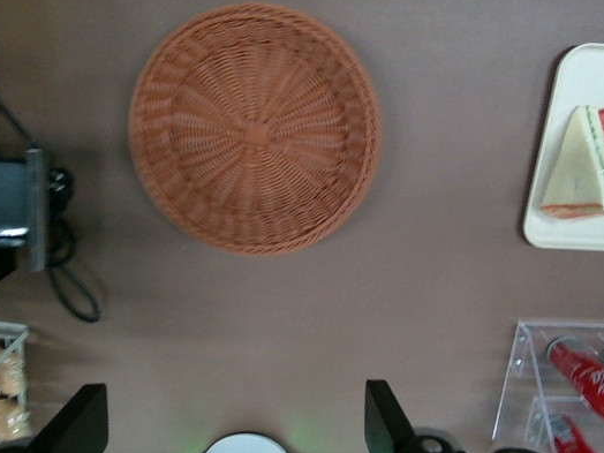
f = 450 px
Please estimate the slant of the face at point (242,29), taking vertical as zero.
38 degrees.

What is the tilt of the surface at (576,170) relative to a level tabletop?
85 degrees.

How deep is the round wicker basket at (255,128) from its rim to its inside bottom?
4 cm.

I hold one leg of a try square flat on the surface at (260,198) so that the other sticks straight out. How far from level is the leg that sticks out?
86 degrees.

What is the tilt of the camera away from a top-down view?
19 degrees.

